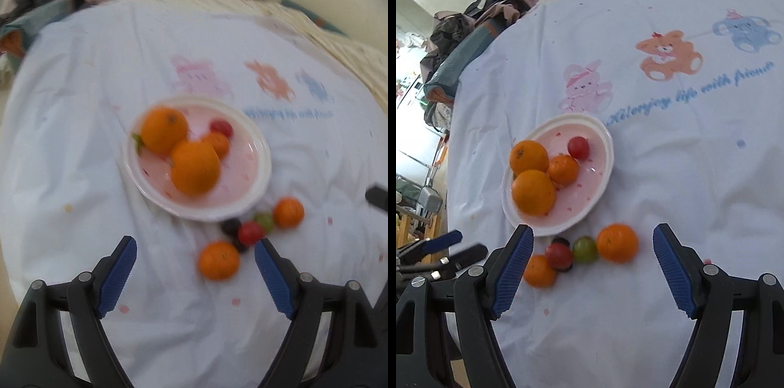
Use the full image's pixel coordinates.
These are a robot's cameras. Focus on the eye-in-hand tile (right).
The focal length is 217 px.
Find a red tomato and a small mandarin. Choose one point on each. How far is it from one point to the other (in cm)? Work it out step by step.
Red tomato: at (577, 148), depth ≈ 30.7 cm
Small mandarin: at (562, 169), depth ≈ 29.1 cm
Offset across the image ≈ 3.6 cm
Depth offset = 30.7 - 29.1 = 1.6 cm
Distance = √(offset across the image² + depth offset²) = √(3.6² + 1.6²) = 3.9 cm
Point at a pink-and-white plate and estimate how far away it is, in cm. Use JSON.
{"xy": [602, 163], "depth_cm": 29.5}
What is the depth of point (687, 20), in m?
0.32
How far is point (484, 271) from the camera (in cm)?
7.4
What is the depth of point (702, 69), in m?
0.27
